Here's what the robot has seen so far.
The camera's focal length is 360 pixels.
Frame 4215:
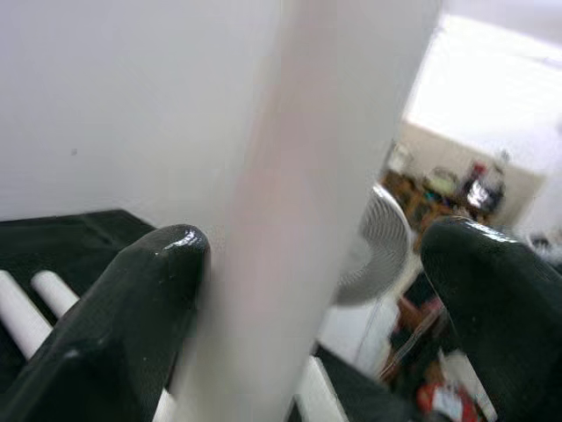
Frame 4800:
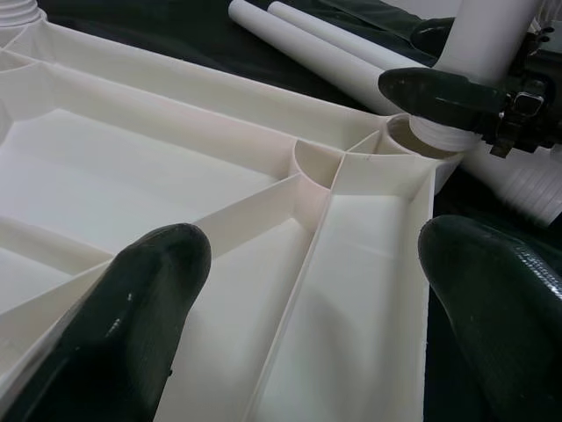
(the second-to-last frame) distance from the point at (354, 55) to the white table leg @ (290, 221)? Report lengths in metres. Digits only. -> 0.036
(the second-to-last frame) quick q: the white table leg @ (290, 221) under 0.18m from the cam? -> Yes.
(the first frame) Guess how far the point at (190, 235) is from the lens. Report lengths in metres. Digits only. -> 0.088
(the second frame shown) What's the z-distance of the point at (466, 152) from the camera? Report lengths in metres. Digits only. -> 0.225
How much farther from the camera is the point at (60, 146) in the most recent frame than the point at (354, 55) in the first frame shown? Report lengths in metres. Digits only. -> 0.158
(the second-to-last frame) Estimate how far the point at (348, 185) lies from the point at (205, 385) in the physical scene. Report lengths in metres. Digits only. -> 0.060
